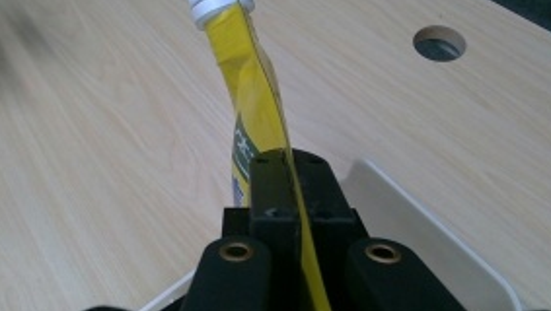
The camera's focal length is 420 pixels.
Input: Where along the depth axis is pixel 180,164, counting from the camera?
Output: 0.375m
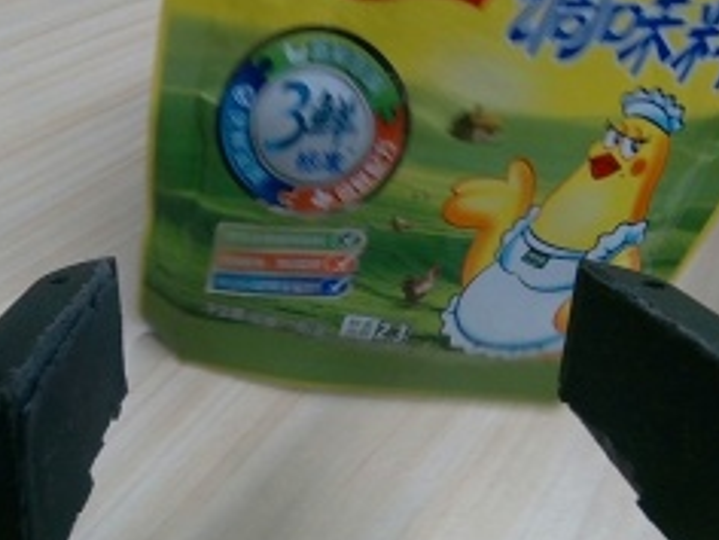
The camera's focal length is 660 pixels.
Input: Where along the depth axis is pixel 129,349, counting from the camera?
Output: 0.185m
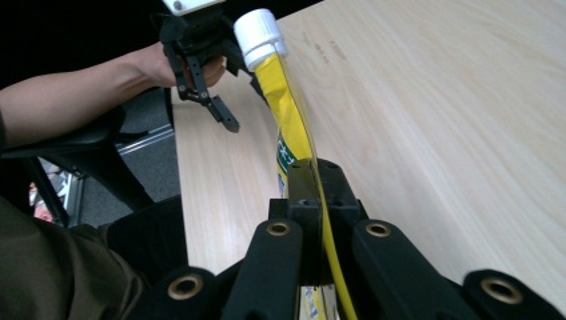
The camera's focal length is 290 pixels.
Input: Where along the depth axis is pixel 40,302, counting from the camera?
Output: 0.332m
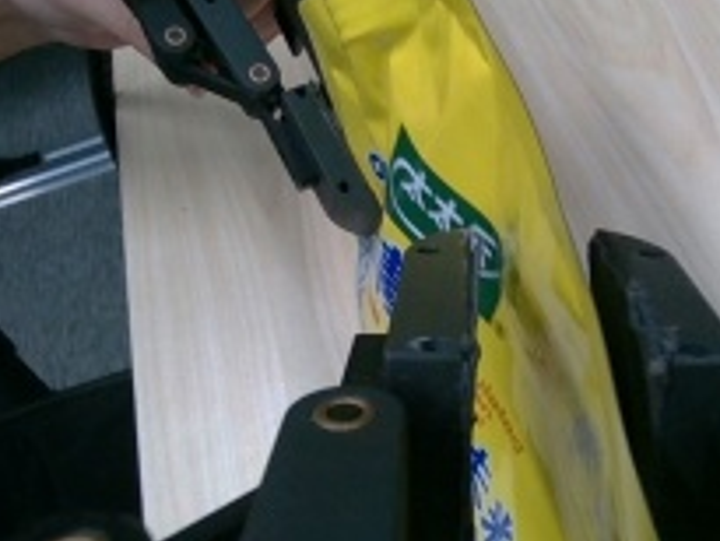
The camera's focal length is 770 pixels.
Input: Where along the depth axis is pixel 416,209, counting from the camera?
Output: 0.128m
